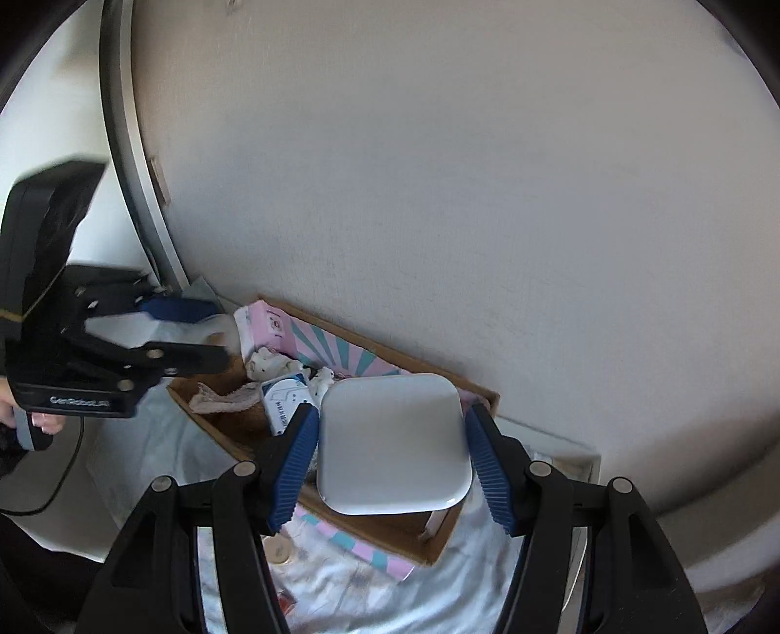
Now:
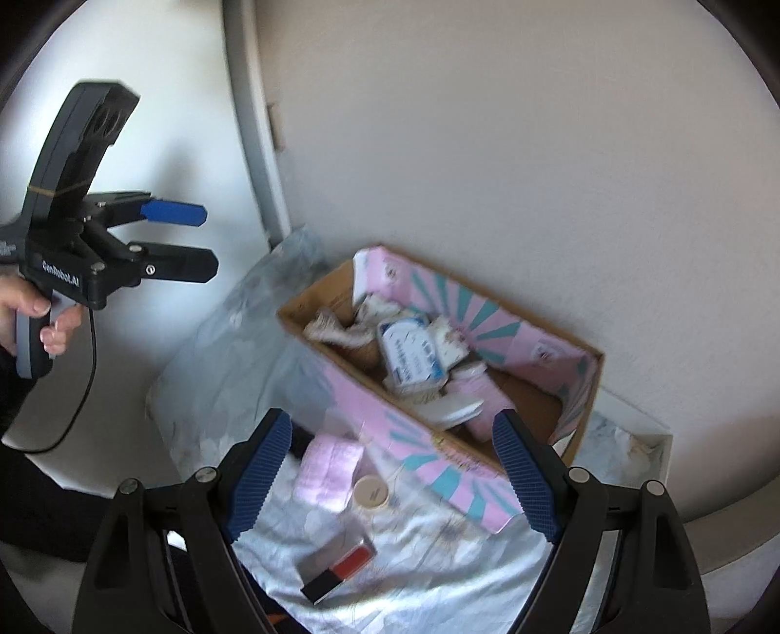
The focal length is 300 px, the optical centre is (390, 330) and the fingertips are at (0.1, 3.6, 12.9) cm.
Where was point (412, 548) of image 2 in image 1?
[327, 595]
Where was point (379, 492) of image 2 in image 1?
[283, 550]
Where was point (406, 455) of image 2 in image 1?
[306, 511]
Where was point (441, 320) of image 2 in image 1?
[325, 371]
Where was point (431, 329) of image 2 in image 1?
[313, 383]
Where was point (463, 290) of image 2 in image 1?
[340, 342]
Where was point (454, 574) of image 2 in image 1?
[370, 617]
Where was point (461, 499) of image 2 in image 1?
[363, 550]
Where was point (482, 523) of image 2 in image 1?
[388, 571]
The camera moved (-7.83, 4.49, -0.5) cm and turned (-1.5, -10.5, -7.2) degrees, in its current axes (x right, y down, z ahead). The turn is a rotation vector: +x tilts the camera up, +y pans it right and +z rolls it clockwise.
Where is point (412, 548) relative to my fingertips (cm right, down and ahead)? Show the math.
In image 1: (327, 595)
Lens distortion: too large to triangulate
Estimated depth ≈ 23.0 cm
Right of the camera ≈ 2.1 cm
Down from the camera ≈ 20.8 cm
From the fingertips = (right, down, depth) - fingertips = (2.1, 20.8, 23.0) - (0.1, 3.6, 12.9) = (2.0, 17.2, 10.1) cm
Would closing now pinch that exact spot? no
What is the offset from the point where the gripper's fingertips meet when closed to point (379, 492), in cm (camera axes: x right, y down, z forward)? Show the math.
In image 1: (283, 550)
Lens distortion: too large to triangulate
Estimated depth ≈ 24.8 cm
Right of the camera ≈ -1.0 cm
Down from the camera ≈ 15.0 cm
From the fingertips = (right, down, depth) - fingertips = (-1.0, 15.0, 24.8) - (0.1, 3.6, 12.9) = (-1.1, 11.4, 11.9) cm
Would closing now pinch that exact spot? no
